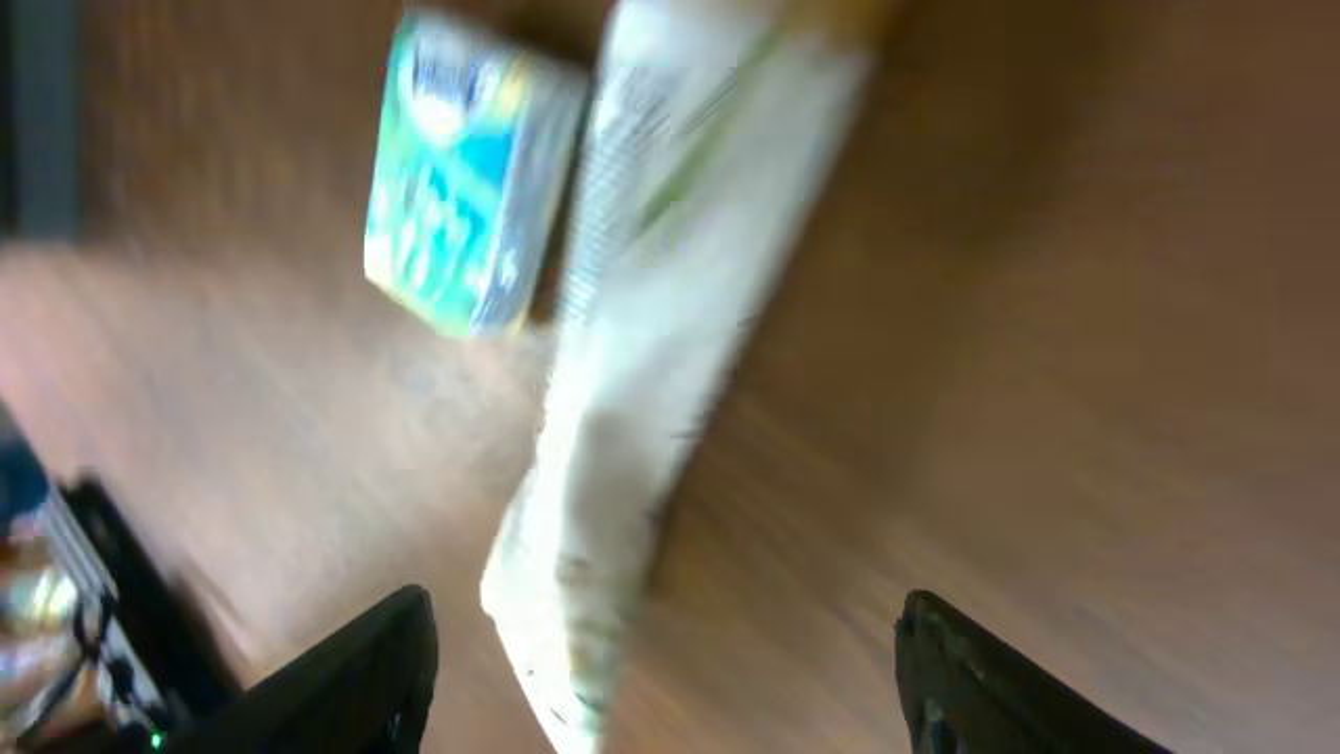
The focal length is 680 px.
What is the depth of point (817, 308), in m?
0.161
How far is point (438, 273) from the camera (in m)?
0.186
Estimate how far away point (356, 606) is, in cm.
29.4
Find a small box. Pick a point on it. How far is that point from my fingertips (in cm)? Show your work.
Where the fingertips would meet: at (662, 624), depth: about 9.5 cm
Small box: at (482, 103), depth: about 16.7 cm
Ahead = object depth - fingertip depth = 16.7 - 9.5 = 7.2 cm
Right of the fingertips: about -4.5 cm
Down from the fingertips: about -10.2 cm
Distance = sqrt(ahead^2 + right^2 + down^2) = sqrt(7.2^2 + (-4.5)^2 + (-10.2)^2) = 13.3 cm
